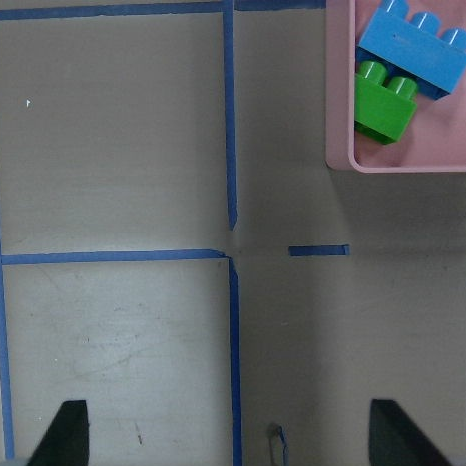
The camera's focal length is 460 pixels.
Q: How big a vertical shift, in the gripper's frame, aims the gripper at the green block at (385, 109)? Reply in plain English.
A: The green block at (385, 109) is 14.7 cm up.
Q: How far away does the blue block at (411, 49) sit from the point where this was shot? Reply in plain English.
A: I'd estimate 41.2 cm.
Q: The blue block at (411, 49) is the target. How far do I shift sideways and vertically to align? Reply in plain English.
A: 17.8 cm to the right and 19.9 cm up.
Q: how far sideways is the green block at (385, 109) from the tool tip
Reply in plain English.
A: 15.6 cm to the right or so.
